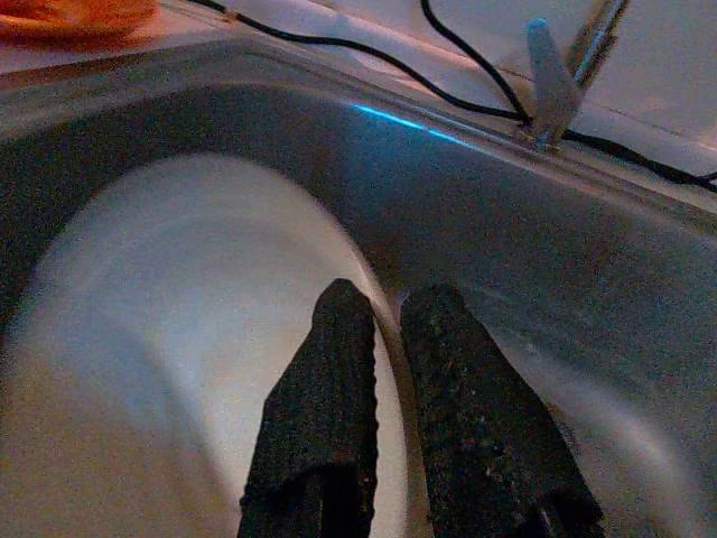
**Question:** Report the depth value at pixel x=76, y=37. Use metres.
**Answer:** 0.237

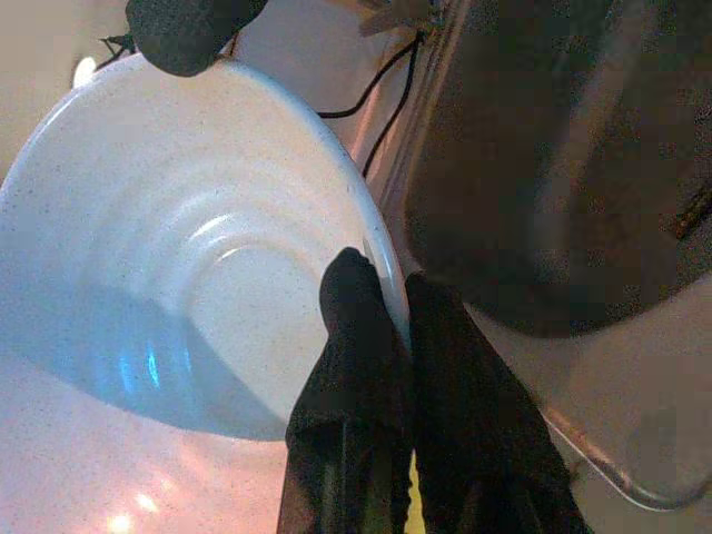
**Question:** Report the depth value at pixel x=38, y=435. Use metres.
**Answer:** 0.151

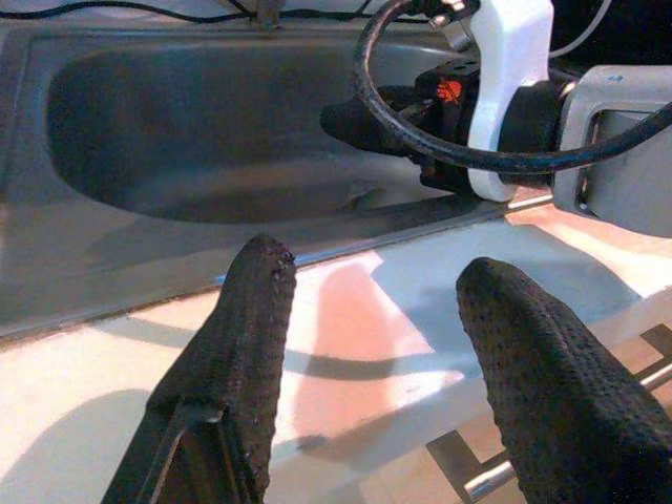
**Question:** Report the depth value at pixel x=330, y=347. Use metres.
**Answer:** 0.139

